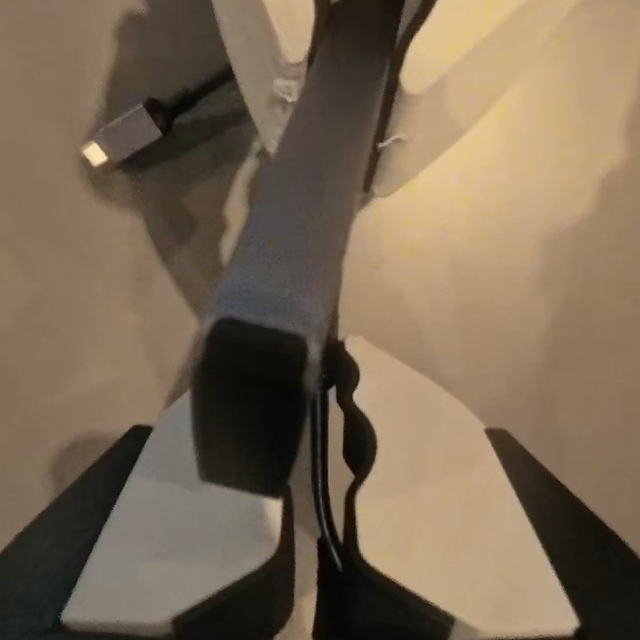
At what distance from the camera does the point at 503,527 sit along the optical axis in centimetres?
7.4

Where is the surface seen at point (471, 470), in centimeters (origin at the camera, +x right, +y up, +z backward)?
(2.5, -2.6, -8.4)

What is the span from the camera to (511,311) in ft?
0.670

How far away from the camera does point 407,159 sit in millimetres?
91

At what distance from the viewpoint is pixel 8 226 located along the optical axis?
193mm

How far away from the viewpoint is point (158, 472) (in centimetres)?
8.3

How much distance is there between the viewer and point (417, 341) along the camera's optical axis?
0.664 ft

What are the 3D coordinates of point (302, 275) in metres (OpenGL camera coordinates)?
(-0.002, 0.004, -0.047)

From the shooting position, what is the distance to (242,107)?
0.196m

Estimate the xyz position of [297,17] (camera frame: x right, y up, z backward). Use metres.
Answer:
(-0.003, 0.042, -0.079)

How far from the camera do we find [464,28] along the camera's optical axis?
7.7 cm

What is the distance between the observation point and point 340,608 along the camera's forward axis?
0.199 m
